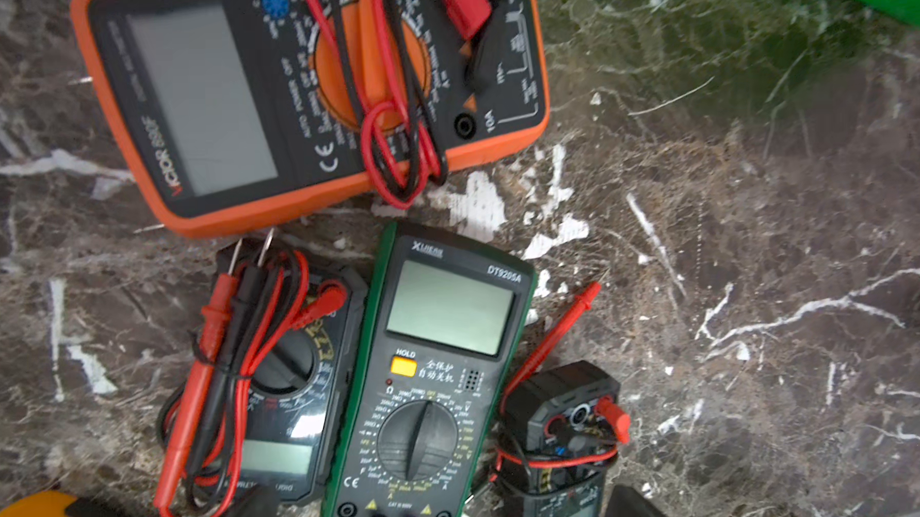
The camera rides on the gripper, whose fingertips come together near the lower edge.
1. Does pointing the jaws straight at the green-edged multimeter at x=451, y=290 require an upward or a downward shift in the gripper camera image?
Up.
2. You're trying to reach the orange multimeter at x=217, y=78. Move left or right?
Left.
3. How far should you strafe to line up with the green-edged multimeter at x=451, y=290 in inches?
Right: 0.2 inches.
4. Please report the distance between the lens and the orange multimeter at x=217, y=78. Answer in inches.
Approximately 4.8 inches.
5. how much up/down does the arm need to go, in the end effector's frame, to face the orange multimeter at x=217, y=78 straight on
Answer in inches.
Up: 4.0 inches.
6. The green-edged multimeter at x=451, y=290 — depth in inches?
Approximately 6.9 inches.
